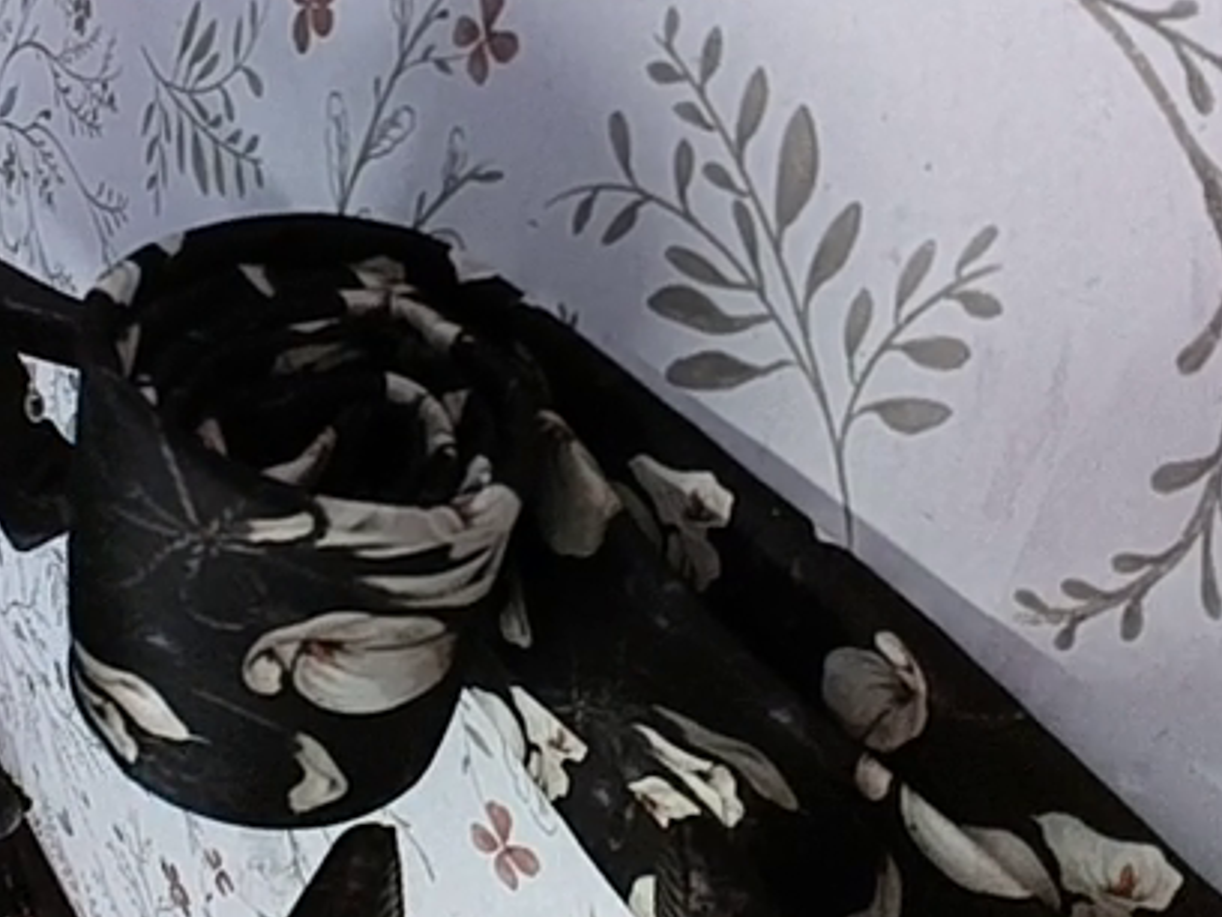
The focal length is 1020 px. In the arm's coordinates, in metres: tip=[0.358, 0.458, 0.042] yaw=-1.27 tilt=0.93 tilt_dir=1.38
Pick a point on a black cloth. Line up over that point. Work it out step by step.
Black cloth: at (720, 669)
Spot straight below the gripper: (659, 790)
Error right in the picture ≈ 0.010 m
Error up in the picture ≈ 0.018 m
Picture right, in the arm's axes = (cos(yaw), sin(yaw)) = (cos(-1.27), sin(-1.27)) = (0.296, -0.955)
Picture up, in the arm's axes = (-sin(yaw), cos(yaw)) = (0.955, 0.296)
Move = error right × picture right + error up × picture up = 0.010 × (0.296, -0.955) + 0.018 × (0.955, 0.296) = (0.020, -0.004) m
Target = tip + move = (0.358, 0.458) + (0.020, -0.004) = (0.378, 0.454) m
Distance to move = √(0.020² + (-0.004)²) = 0.02040 m
Lined up to begin with (within 0.02 m)? 0.02040 ≥ 0.02, so no
